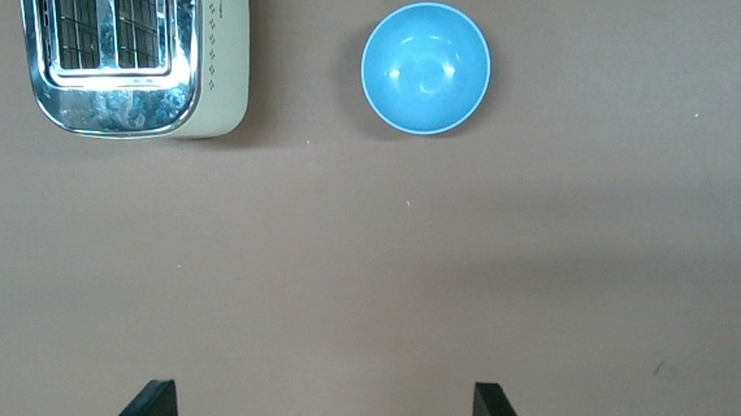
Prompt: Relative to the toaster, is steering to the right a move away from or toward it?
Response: Away from.

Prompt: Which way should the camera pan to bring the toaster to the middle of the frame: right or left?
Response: Left.

